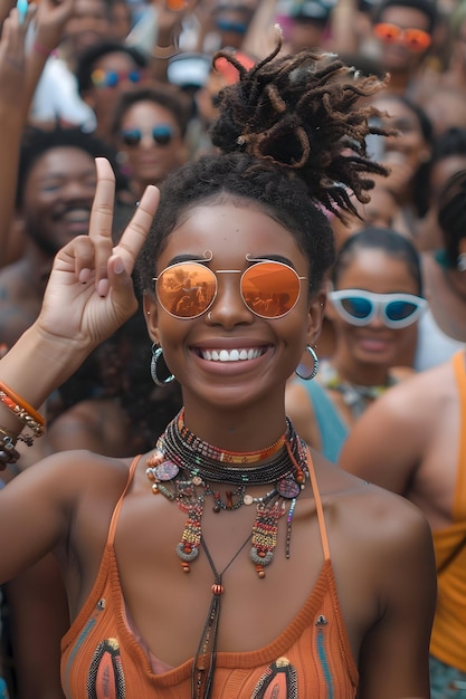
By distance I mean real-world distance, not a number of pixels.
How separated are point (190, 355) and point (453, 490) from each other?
1.10 meters

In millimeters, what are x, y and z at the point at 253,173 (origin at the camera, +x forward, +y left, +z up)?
(2344, -48, 423)

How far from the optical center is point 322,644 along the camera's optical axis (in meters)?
2.16

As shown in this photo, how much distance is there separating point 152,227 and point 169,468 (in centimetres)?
61

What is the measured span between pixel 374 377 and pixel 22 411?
2378mm

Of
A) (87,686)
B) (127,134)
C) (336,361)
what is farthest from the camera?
(127,134)

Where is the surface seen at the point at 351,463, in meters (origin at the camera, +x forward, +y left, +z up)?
(3.11, -0.38, -0.37)

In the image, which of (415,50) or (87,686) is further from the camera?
(415,50)

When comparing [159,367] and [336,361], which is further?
[336,361]

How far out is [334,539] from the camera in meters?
2.27

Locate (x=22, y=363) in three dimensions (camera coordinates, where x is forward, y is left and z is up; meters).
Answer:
(2.20, 0.48, -0.03)

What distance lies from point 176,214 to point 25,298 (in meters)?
2.48

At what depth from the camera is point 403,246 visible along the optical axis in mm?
4516

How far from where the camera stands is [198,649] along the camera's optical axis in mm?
2174

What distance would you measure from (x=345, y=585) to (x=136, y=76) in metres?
5.21

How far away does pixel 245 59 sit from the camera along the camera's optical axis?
2.73 metres

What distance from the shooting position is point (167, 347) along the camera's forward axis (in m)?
2.29

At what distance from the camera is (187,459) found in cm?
235

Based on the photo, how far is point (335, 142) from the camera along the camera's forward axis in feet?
7.87

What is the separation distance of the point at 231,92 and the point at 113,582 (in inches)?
47.4

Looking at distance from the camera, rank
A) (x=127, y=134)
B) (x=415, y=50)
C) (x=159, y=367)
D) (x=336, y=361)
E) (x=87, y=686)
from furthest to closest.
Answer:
(x=415, y=50), (x=127, y=134), (x=336, y=361), (x=159, y=367), (x=87, y=686)

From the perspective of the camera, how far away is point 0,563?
7.18ft

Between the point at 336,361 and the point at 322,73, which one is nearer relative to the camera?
the point at 322,73
